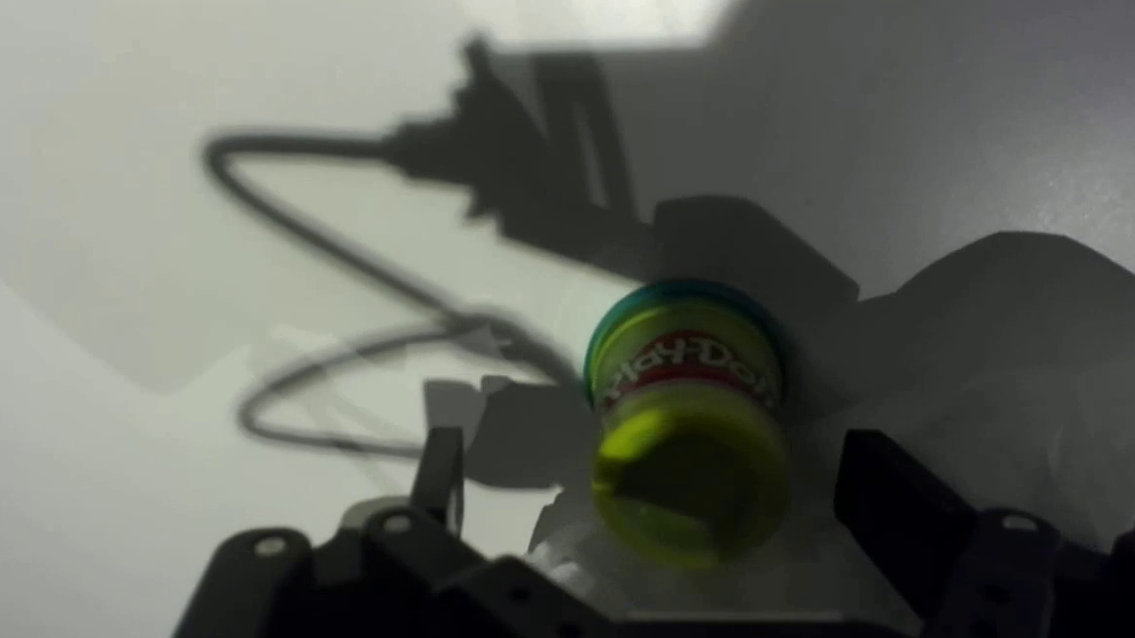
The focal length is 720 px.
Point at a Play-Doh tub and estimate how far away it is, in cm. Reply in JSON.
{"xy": [689, 425], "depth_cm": 13.5}
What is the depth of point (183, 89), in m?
0.18
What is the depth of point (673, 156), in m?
0.17
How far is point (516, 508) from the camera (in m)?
0.22
